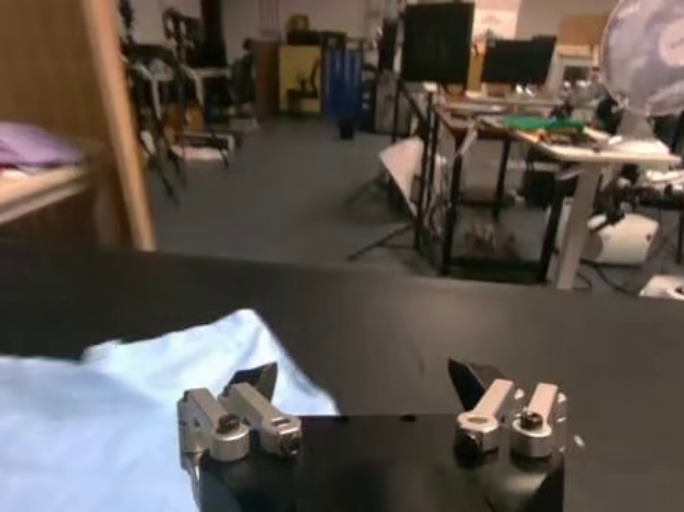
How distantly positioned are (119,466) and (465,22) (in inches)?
78.02

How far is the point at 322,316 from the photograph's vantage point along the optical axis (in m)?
0.483

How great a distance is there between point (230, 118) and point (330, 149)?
1.427 metres

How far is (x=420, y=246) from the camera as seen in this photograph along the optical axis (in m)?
2.636

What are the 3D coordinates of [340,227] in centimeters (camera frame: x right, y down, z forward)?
(-0.9, -18.0, 292.6)

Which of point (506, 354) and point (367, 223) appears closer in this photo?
point (506, 354)

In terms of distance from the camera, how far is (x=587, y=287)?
7.326 feet

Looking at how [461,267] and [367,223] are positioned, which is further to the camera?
[367,223]

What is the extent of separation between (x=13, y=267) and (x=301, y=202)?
2844mm

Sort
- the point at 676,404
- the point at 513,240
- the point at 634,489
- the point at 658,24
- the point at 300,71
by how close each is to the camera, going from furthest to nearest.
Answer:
the point at 300,71, the point at 513,240, the point at 658,24, the point at 676,404, the point at 634,489

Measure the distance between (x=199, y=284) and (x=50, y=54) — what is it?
1.184 metres

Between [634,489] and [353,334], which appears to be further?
[353,334]

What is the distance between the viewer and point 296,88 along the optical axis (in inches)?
266.28

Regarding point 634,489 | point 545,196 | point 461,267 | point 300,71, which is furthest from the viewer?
point 300,71

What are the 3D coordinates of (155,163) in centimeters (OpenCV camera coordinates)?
(-153.5, -76.0, 377.5)

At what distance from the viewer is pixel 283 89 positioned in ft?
22.267

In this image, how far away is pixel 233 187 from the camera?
369.7 centimetres

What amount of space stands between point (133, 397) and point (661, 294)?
186.7 cm

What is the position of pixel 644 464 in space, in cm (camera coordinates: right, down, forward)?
(21.3, 14.7, 31.7)

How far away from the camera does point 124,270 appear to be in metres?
0.567

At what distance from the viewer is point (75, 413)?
328 mm

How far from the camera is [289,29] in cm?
641.5

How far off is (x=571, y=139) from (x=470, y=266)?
1.044 meters
